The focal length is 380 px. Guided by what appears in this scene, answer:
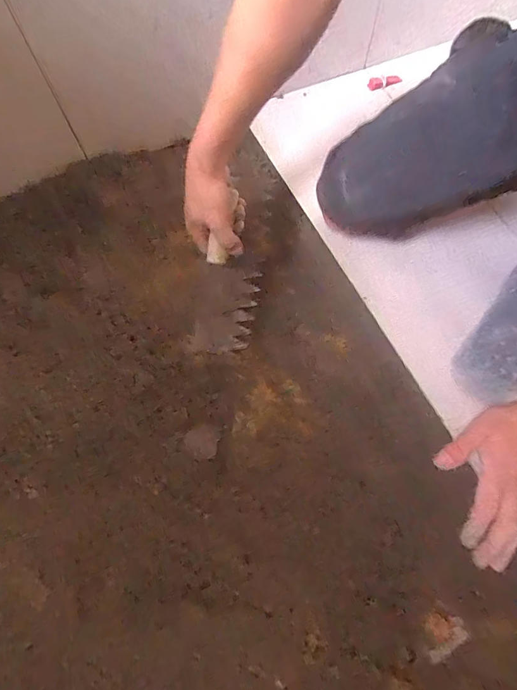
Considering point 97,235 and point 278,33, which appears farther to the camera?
point 97,235

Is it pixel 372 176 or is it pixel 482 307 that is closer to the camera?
pixel 372 176

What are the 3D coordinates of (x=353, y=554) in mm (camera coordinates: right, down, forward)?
(120, 265, 495)

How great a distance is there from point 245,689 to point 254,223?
1.861ft

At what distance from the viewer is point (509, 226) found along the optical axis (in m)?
0.58

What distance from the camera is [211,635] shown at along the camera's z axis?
16.50 inches

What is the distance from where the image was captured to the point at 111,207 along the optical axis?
0.68 m

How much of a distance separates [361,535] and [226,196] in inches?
18.62

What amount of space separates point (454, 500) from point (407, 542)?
0.08 metres

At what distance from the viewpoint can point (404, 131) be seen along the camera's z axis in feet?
1.57

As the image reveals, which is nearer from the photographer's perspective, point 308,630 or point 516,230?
point 308,630

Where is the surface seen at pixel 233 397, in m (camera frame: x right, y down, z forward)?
(-0.040, 0.084, 0.620)

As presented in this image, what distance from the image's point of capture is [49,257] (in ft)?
2.12

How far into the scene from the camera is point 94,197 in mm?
668

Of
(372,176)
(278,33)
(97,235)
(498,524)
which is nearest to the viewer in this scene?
(278,33)

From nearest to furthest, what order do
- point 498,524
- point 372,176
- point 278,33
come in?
point 278,33 < point 498,524 < point 372,176

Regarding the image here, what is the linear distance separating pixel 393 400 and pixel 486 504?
0.19 metres

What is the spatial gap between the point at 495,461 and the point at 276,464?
285 millimetres

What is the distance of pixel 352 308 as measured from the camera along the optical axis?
2.083ft

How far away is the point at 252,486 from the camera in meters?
0.56

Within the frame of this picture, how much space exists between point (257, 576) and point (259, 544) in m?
0.04

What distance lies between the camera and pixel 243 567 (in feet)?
1.60

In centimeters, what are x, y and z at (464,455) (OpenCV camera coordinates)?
(23.2, 12.4, 43.5)
